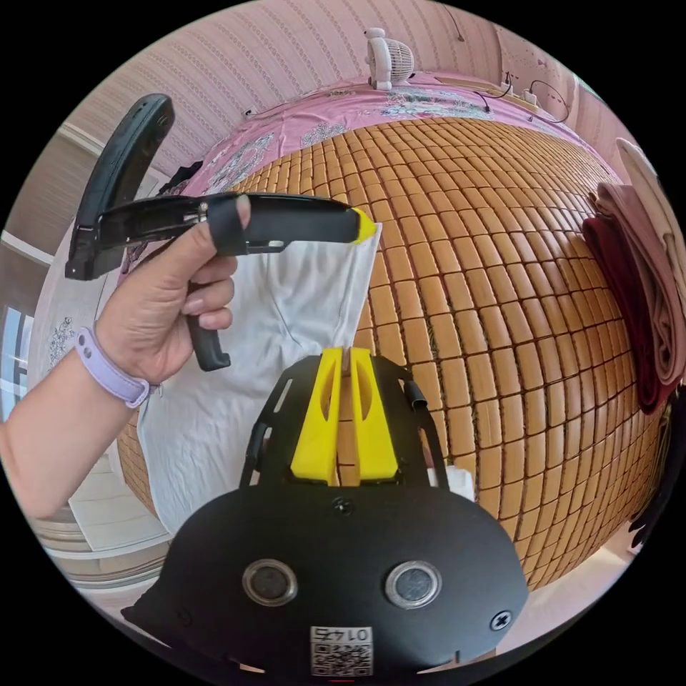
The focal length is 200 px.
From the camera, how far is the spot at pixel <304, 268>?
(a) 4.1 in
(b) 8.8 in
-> (b) 8.8 in
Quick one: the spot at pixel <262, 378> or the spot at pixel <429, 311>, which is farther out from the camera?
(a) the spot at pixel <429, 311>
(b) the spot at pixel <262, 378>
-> (b) the spot at pixel <262, 378>
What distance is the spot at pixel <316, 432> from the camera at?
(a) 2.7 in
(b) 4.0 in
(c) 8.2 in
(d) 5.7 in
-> (a) 2.7 in
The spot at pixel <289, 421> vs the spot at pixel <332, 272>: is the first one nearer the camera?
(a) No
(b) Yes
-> (b) Yes
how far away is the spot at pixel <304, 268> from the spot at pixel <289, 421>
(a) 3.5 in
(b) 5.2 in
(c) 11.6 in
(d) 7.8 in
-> (d) 7.8 in
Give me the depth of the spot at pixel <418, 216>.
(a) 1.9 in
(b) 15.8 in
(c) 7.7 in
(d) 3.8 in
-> (c) 7.7 in
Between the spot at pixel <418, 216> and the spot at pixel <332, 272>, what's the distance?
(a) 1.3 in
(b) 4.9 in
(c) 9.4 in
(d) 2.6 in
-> (b) 4.9 in
